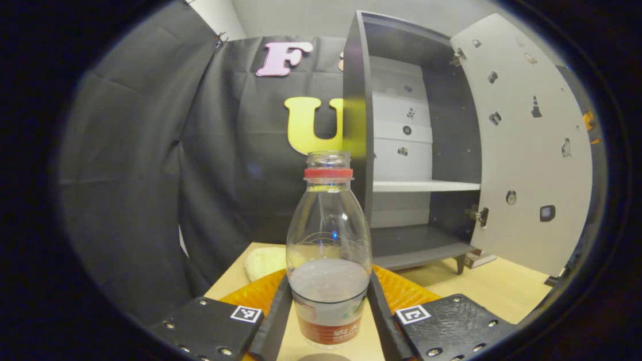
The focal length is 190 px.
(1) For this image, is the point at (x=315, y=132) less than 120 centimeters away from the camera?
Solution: yes
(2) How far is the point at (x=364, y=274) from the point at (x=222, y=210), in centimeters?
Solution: That's roughly 76.6 centimeters.
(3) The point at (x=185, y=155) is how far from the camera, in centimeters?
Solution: Around 67.7 centimeters.
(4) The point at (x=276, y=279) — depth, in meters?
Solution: It's about 0.115 meters away.
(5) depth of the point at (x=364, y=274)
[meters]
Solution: 0.099 meters or so.
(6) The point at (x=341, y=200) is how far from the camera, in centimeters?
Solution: Around 10.5 centimeters.
